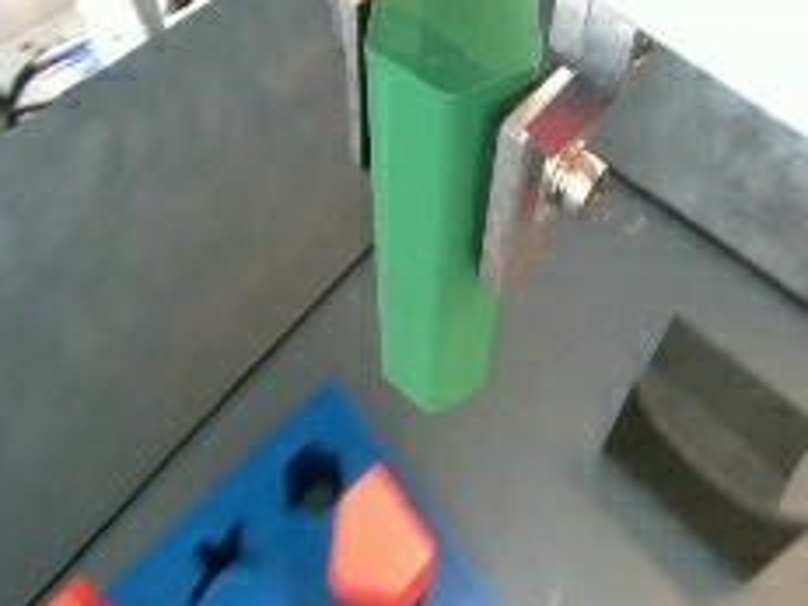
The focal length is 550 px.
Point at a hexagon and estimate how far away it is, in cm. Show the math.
Position in the image: (383, 555)
Endpoints: (335, 540), (436, 553)
Span in the image = sqrt((436 - 335)**2 + (553 - 540)**2) = 102 px
Real span ~ 5.6 cm
Distance from the camera = focal length * real span / span in the image = 550 * 5.6 / 102 = 30.2 cm
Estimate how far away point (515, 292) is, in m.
0.52
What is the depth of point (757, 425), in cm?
43.2
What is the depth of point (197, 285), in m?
0.44
